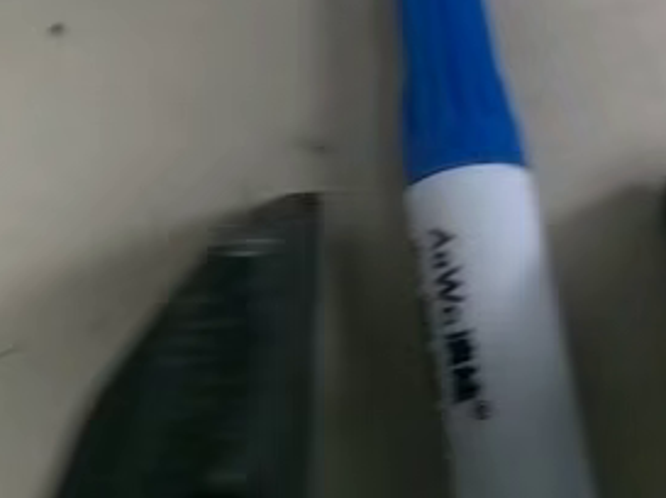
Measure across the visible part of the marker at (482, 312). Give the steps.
True span ≈ 1.3 cm
Edge pixels: (429, 319), (557, 303)
Apparent span = √((557 − 429)² + (319 − 303)²) = 129 px
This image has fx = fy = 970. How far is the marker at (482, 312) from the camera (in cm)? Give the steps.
Depth = focal length × true span ÷ apparent span = 970 × 1.3 ÷ 129 = 9.8 cm
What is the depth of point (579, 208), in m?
0.111
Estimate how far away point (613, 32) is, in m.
0.119
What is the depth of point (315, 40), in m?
0.121
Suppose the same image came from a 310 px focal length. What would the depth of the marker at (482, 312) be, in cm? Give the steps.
Depth = focal length × true span ÷ apparent span = 310 × 1.3 ÷ 129 = 3.1 cm
